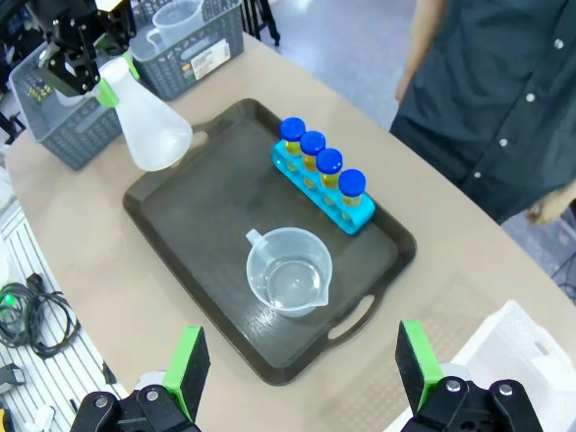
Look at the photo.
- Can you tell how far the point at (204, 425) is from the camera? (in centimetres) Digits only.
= 43.2
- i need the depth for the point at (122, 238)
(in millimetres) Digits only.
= 548
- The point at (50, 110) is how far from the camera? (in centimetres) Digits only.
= 67.2
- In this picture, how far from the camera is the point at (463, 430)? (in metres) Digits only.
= 0.082
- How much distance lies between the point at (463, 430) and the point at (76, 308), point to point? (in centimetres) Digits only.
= 59.2
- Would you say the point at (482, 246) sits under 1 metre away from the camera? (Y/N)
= Y
